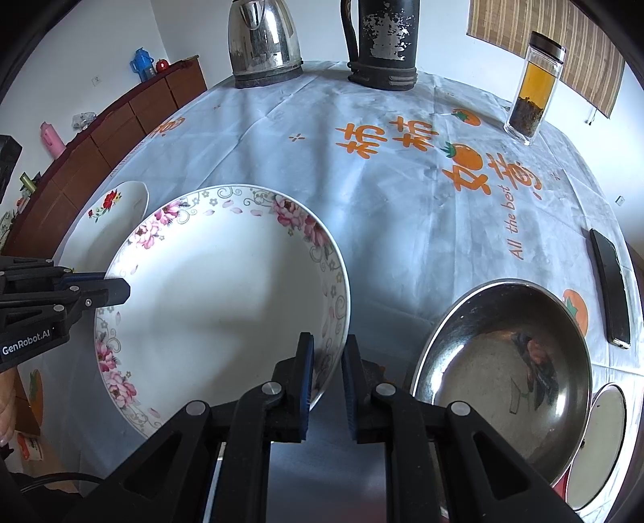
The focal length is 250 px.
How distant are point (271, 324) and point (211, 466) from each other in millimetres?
104

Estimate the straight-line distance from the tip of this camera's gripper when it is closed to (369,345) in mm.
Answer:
39

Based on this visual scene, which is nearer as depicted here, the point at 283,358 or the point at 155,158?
the point at 283,358

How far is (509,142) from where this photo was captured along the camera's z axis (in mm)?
272

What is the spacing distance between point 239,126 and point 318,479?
41.6 cm

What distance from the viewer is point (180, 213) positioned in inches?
6.38

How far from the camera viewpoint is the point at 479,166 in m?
0.236

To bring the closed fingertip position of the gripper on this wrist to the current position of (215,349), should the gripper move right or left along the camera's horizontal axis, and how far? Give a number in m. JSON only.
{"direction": "left", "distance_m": 0.073}

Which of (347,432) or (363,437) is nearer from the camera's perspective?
(363,437)

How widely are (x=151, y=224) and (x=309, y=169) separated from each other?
0.527ft

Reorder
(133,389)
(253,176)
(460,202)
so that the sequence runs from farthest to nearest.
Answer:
1. (253,176)
2. (460,202)
3. (133,389)

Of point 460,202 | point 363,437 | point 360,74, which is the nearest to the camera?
point 363,437

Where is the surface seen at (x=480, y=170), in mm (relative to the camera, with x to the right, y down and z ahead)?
(185, -126, 232)

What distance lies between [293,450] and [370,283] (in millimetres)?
125

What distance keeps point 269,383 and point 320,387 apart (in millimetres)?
37

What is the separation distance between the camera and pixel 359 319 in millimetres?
163

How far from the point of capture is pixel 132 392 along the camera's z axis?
0.363ft

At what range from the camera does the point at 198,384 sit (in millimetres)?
134

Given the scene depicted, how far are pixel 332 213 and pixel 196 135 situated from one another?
11.46 inches

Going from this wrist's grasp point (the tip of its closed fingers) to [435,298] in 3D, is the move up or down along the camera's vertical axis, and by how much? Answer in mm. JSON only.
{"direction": "up", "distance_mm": 21}

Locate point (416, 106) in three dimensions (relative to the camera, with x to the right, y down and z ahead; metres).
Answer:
(0.150, -0.279, 0.313)

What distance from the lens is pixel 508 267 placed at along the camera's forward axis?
0.174 m

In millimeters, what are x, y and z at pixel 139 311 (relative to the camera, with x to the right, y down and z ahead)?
(-139, 26, 146)

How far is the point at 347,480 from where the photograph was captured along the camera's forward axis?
114mm

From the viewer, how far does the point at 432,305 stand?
16.4 cm

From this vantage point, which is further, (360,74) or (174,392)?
(360,74)

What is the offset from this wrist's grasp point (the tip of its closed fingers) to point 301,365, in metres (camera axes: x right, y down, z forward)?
(-0.010, -0.003, -0.040)
